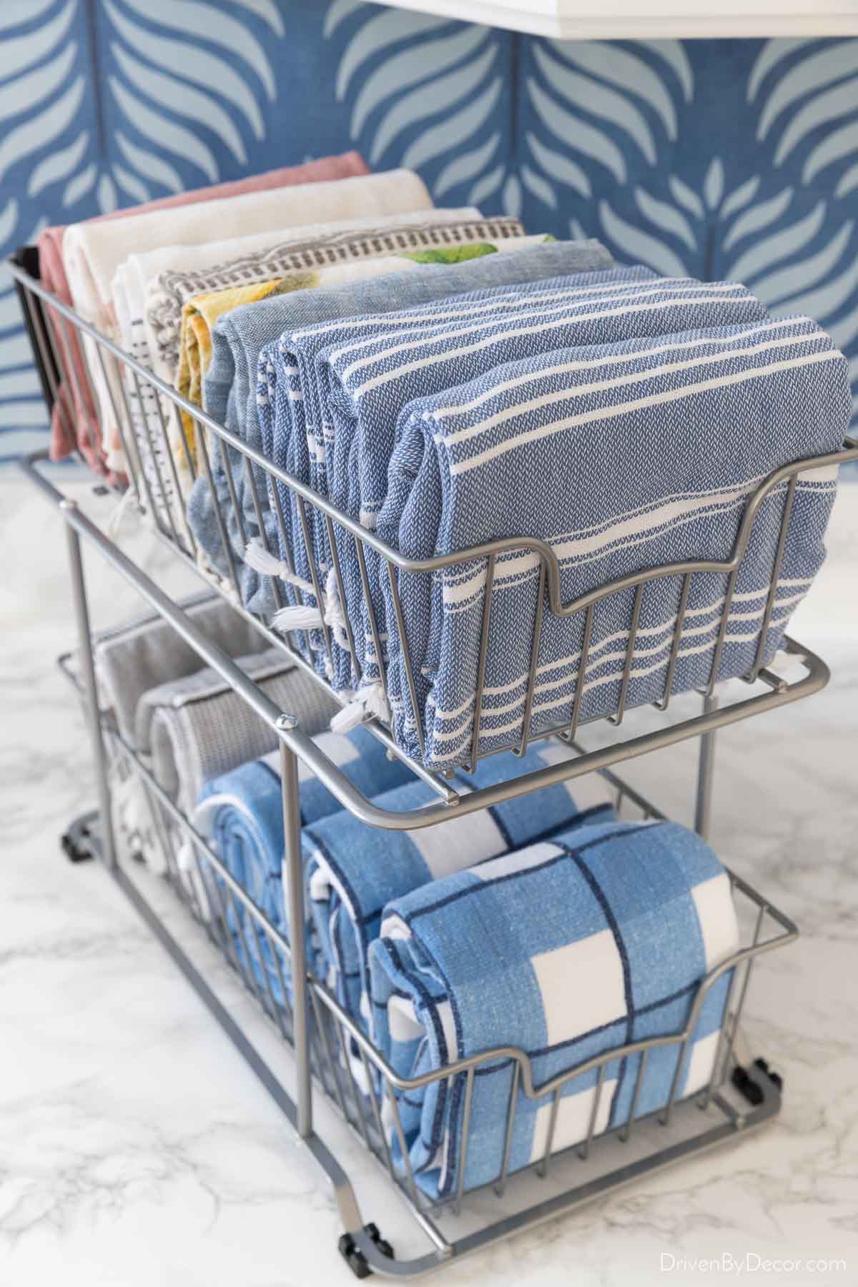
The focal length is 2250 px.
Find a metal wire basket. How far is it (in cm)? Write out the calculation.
Location: (257, 939)
Opposite edges: (26, 251), (620, 1177)
Apparent size = √((620 − 26)² + (1177 − 251)²) = 1100 px
Real size ≈ 57.3 cm
Depth = focal length × real size / apparent size = 2250 × 57.3 / 1100 = 117.2 cm
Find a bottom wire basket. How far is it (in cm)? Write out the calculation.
Location: (382, 1089)
Opposite edges: (63, 842), (758, 1125)
Apparent size = √((758 − 63)² + (1125 − 842)²) = 750 px
Real size ≈ 40.4 cm
Depth = focal length × real size / apparent size = 2250 × 40.4 / 750 = 121.2 cm
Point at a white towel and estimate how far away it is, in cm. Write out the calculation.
Location: (204, 224)
Opposite edges: (71, 294), (408, 170)
Apparent size = √((408 − 71)² + (294 − 170)²) = 359 px
Real size ≈ 18.5 cm
Depth = focal length × real size / apparent size = 2250 × 18.5 / 359 = 115.9 cm
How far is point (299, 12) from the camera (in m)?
1.389
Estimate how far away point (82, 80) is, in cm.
139.9
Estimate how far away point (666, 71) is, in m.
1.414
